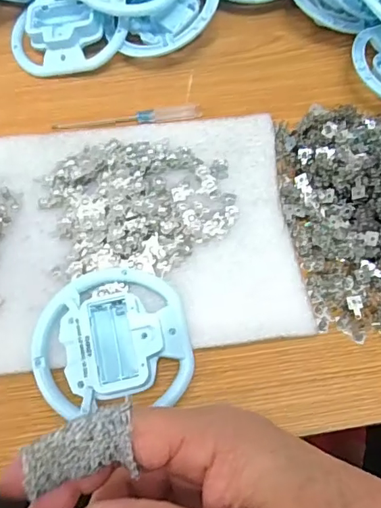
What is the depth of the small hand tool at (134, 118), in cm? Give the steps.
Opposite edges: (53, 129), (200, 111)
Real size across the line of sight ≈ 11.9 cm
Size in the image = √((200 - 53)² + (129 - 111)²) = 148 px
Focal length ≈ 500 px
Distance from the camera = focal length · real size / size in the image = 500 · 11.9 / 148 = 40.2 cm
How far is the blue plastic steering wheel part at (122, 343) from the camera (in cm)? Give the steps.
Opposite edges: (31, 343), (191, 343)
Real size across the line of sight ≈ 10.2 cm
Size in the image = 191 - 31 = 160 px
Distance from the camera = focal length · real size / size in the image = 500 · 10.2 / 160 = 31.9 cm
